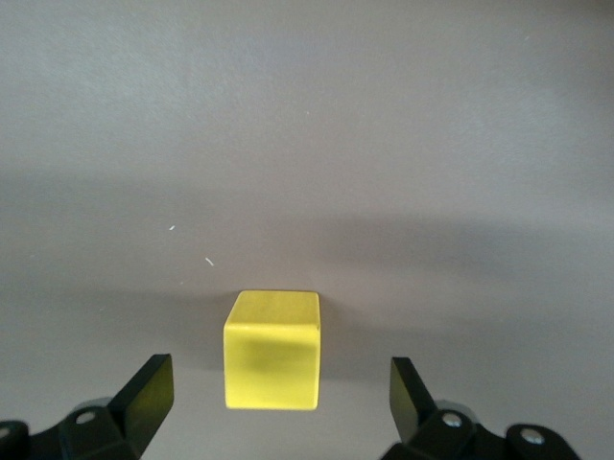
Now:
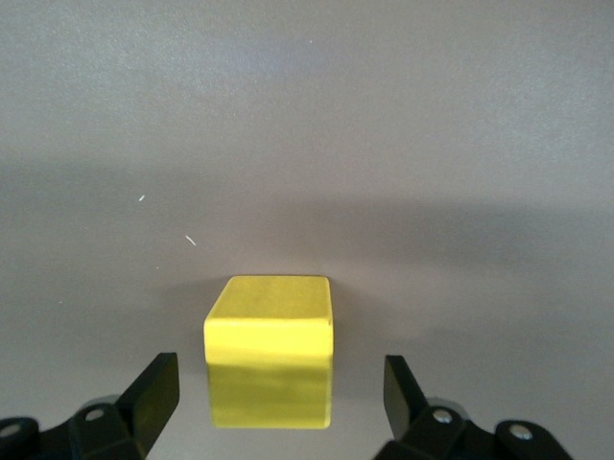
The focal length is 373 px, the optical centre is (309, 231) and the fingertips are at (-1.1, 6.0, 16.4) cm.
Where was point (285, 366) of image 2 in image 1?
[284, 361]
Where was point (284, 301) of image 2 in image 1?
[284, 311]
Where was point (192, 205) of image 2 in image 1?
[211, 232]
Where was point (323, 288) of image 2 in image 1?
[314, 301]
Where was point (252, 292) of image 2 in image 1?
[259, 304]
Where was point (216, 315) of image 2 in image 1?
[232, 321]
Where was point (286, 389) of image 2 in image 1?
[284, 379]
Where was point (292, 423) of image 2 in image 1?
[288, 405]
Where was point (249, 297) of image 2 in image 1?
[257, 307]
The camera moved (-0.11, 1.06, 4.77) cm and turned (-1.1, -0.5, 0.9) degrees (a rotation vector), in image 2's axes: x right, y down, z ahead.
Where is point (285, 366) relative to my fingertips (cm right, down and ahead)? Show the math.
Match in image 1: (284, 361)
Lens distortion: small
Without the rotation = (284, 361) rotated by (1.1, 0.5, -0.9) degrees = (289, 353)
Disparity in y = 353 - 366 = -13 px
Pixels from centre = 353 - 231 = 122 px
Depth = (focal length × move down - pixels from centre × move ahead) / disparity = (373 × 1.06 - 122 × 4.77) / (-13) = (395.38 - 581.94) / (-13) = -186.56 / (-13) = 14.4 cm
Right of the camera = (x - centre x) × depth / focal length = (285 - 309) × 14.4 / 373 = -0.9 cm
Down from the camera = (y - centre y) × depth / focal length = (366 - 231) × 14.4 / 373 = 5.2 cm
Offset = (right, down, depth) - fingertips = (-0.9, 5.2, 14.4) - (-1.1, 6.0, 16.4) = (0.2, -0.8, -2.0) cm
Between the fingers? yes
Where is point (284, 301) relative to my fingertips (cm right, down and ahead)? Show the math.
Match in image 1: (284, 311)
Lens distortion: small
Without the rotation = (284, 311) rotated by (1.1, 0.5, -0.9) degrees = (289, 304)
Disparity in x = 289 - 284 = 5 px, too small to triangulate
Estimated depth ≈ 15.8 cm
Right of the camera = (x - centre x) × depth / focal length = (284 - 309) × 15.8 / 373 = -1.1 cm
Down from the camera = (y - centre y) × depth / focal length = (301 - 231) × 15.8 / 373 = 3.0 cm
Offset = (right, down, depth) - fingertips = (-1.1, 3.0, 15.8) - (-1.1, 6.0, 16.4) = (0.0, -3.0, -0.6) cm
Between the fingers? no
